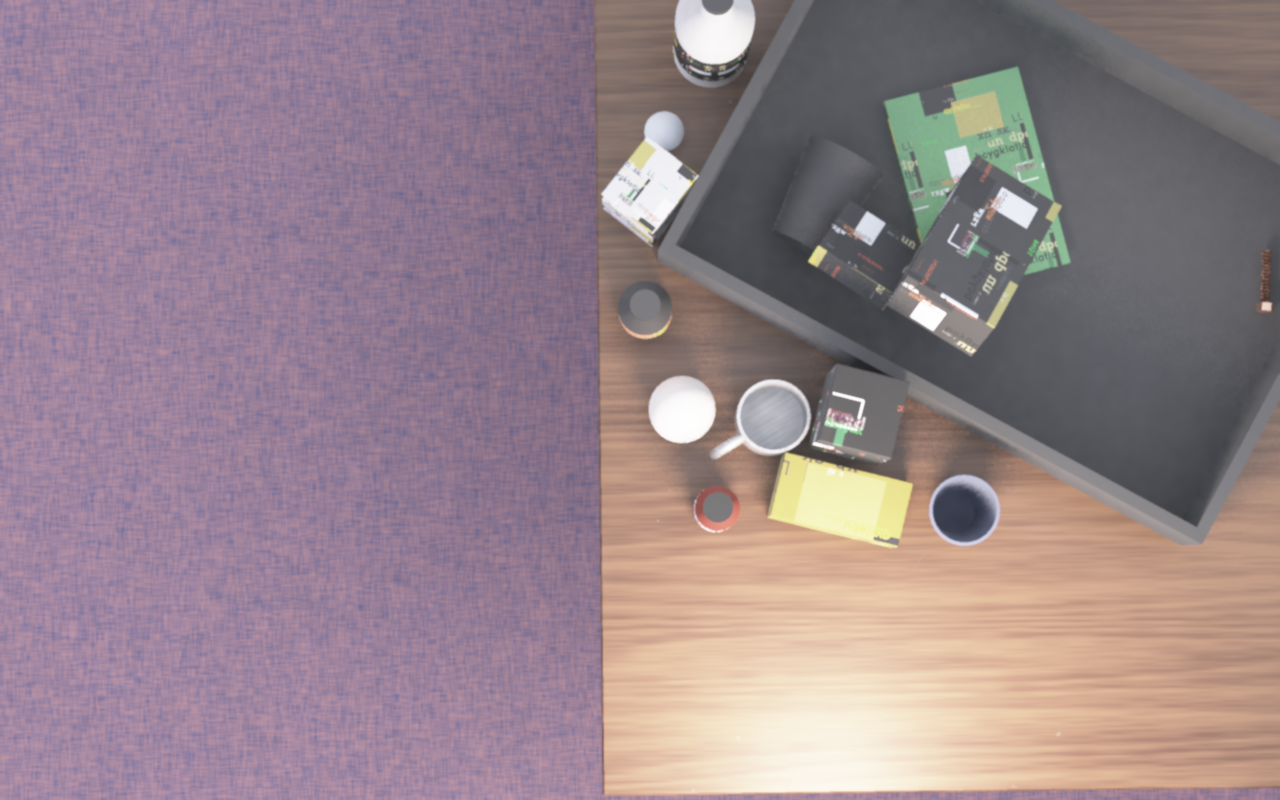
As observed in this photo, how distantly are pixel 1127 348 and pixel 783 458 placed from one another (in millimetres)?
372

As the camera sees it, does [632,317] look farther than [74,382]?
No

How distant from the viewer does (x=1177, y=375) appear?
3149mm

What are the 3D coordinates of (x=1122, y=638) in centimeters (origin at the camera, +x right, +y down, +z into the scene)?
(48.5, 24.0, 313.7)

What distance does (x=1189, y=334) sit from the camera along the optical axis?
315.1 centimetres

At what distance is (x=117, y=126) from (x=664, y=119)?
1.072 m

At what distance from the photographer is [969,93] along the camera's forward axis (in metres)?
3.152

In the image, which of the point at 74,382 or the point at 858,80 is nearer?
the point at 858,80

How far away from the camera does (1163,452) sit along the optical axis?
314.4cm

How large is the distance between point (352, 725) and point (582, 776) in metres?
0.295

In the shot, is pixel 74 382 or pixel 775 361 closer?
pixel 775 361

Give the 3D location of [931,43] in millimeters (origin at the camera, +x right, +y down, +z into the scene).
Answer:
(296, -362, 3167)

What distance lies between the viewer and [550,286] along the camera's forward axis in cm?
393.8

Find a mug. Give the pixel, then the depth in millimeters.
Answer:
[769,420], 3145 millimeters

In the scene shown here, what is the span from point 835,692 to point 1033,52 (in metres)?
0.679

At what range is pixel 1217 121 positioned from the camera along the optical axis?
3.120m

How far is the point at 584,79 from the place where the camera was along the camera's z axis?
12.967ft

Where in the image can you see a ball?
(682, 409)

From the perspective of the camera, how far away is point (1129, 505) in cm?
302.7
